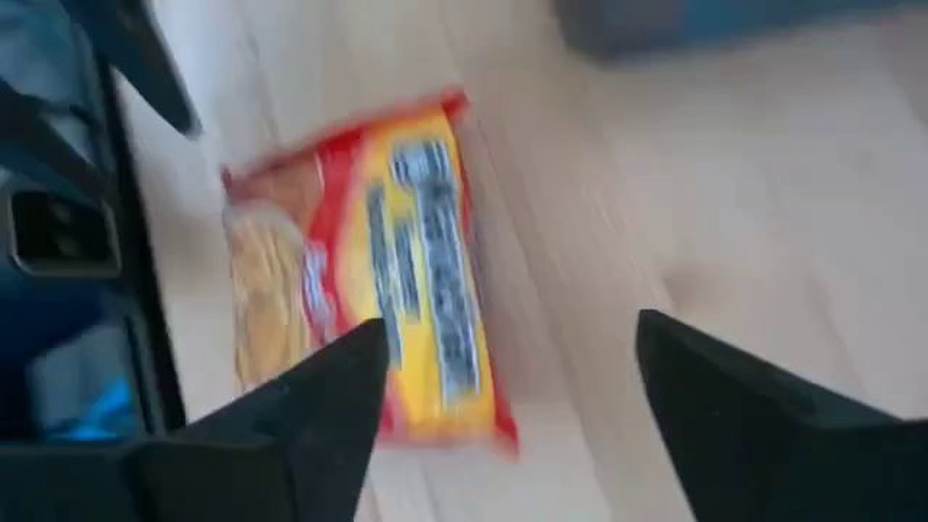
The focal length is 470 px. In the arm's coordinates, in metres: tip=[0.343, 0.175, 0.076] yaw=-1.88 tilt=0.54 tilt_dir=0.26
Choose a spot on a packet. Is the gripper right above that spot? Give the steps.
Packet: at (350, 209)
Spot straight below the gripper: (551, 329)
Error right in the image: about -0.071 m
Error up in the image: about 0.044 m
Image right, in the arm's axes = (cos(yaw), sin(yaw)) = (cos(-1.88), sin(-1.88)) = (-0.304, -0.953)
Image up, in the arm's axes = (-sin(yaw), cos(yaw)) = (0.953, -0.304)
Move = error right * image right + error up * image up = -0.071 * (-0.304, -0.953) + 0.044 * (0.953, -0.304) = (0.064, 0.054) m
Goal = tip + move = (0.343, 0.175) + (0.064, 0.054) = (0.407, 0.229) m
Distance to move = sqrt(0.064^2 + 0.054^2) = 0.084 m
Lined up (within 0.02 m)? 0.084 >= 0.02, so no
